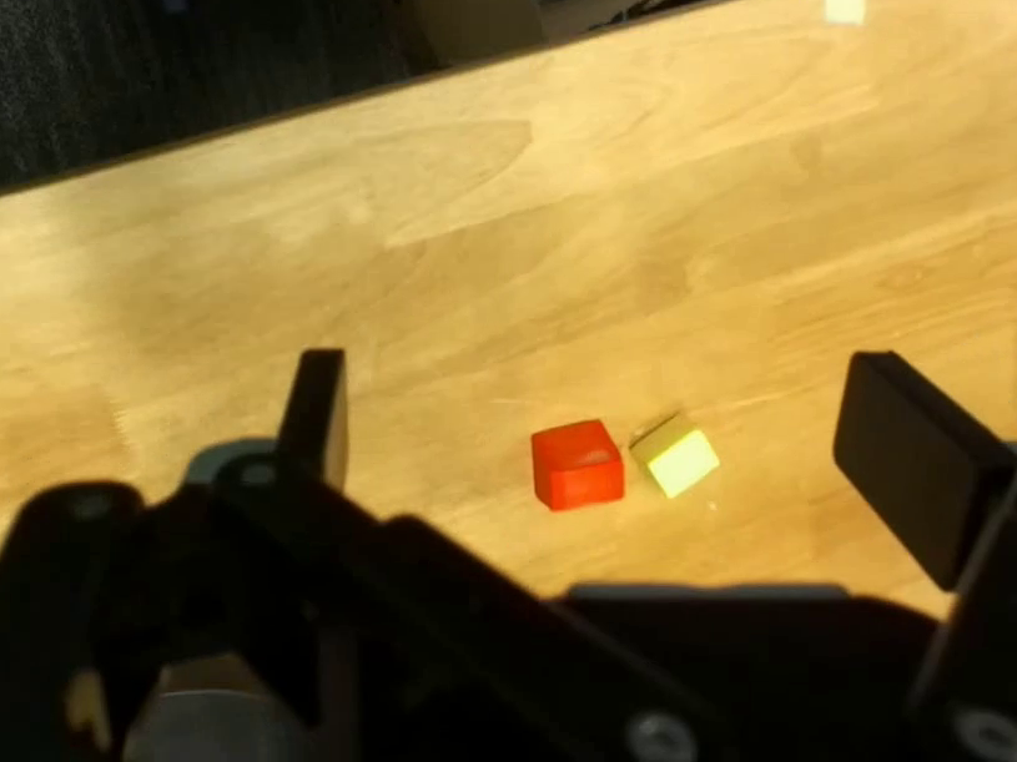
1. Set the gripper width for the orange-red block: how wide is it?
4.7cm
2. What's the z-distance of the orange-red block from the camera?
47.5cm
